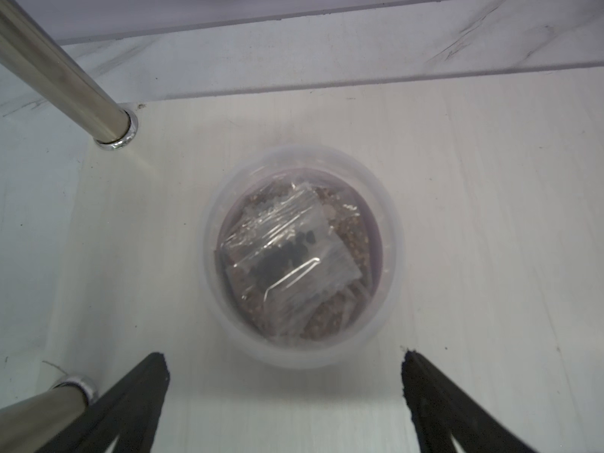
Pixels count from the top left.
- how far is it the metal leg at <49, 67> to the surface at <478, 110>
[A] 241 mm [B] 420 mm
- [A]
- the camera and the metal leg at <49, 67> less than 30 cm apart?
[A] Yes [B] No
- [A]
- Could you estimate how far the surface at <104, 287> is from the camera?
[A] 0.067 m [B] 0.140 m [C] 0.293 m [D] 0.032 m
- [B]
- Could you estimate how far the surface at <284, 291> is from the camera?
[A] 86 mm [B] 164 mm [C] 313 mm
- [A]
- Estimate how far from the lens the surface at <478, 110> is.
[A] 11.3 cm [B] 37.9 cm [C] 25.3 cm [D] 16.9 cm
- [D]
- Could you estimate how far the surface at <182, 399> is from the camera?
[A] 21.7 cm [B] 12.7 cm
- [B]
